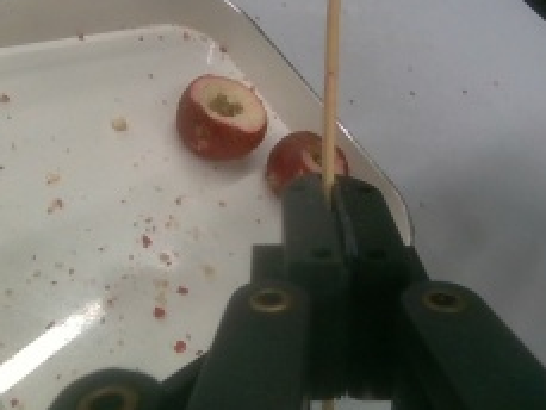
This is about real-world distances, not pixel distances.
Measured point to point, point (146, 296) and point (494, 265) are 15.3 centimeters apart.
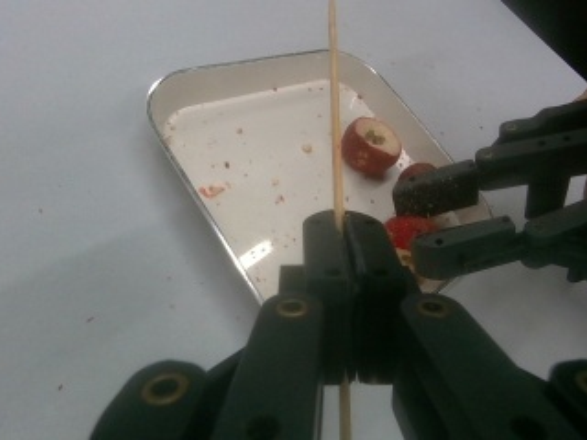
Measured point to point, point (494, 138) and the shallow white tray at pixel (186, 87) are 22.9 centimeters apart.
